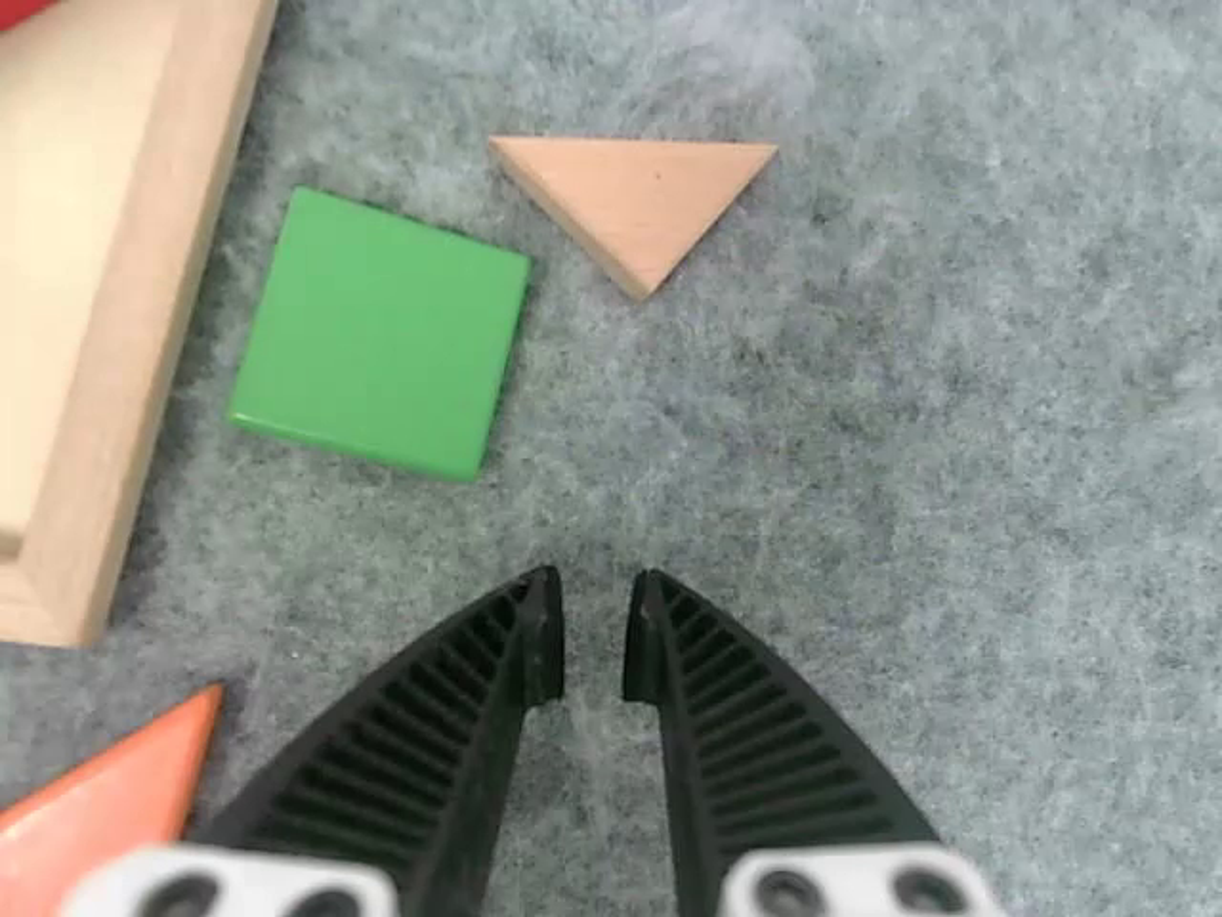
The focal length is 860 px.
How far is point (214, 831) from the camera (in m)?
0.076
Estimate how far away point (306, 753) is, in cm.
8.6
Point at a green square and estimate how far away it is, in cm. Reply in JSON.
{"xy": [388, 314], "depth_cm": 12.1}
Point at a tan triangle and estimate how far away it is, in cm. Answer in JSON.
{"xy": [638, 201], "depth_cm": 13.3}
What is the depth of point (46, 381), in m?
0.116
